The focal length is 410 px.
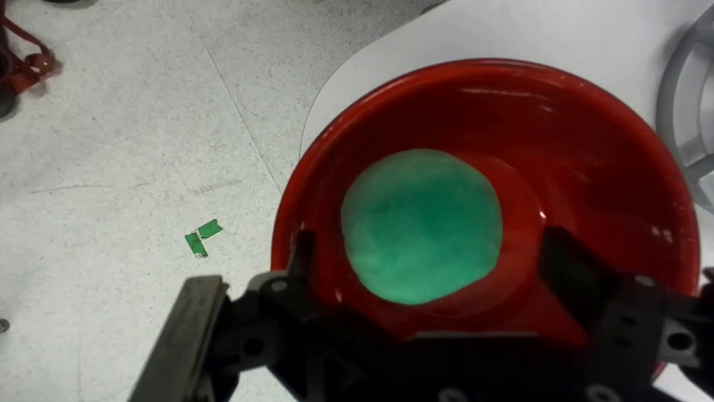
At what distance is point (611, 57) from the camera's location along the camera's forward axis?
0.197m

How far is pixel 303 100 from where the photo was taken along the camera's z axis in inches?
26.56

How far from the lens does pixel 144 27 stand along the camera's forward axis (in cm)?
68.1

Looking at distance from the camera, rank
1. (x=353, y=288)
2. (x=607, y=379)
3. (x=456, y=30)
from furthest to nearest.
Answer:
1. (x=456, y=30)
2. (x=353, y=288)
3. (x=607, y=379)

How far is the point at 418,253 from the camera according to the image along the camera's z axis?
14.9 cm

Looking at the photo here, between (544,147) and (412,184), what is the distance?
59mm

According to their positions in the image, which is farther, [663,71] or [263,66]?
[263,66]

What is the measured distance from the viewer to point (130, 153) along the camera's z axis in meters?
0.723

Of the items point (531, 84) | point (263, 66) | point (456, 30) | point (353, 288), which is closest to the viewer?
point (531, 84)

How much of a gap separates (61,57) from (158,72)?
177 mm

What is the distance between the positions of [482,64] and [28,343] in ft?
3.331

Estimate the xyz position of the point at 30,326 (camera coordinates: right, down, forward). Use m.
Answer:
(-0.638, 0.243, 0.801)

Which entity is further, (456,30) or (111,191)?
(111,191)

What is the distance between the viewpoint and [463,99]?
0.501 ft

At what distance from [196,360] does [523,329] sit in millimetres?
149

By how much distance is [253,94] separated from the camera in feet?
2.238

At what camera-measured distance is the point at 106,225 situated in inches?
29.58

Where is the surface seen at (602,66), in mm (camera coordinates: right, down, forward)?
(119, -66, 198)

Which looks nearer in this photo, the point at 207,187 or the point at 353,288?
the point at 353,288

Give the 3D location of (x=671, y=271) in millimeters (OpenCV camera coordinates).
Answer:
(111, 25, 145)

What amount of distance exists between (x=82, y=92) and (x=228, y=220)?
1.096ft

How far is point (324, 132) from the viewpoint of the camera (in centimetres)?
14.9

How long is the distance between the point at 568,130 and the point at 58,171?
855mm
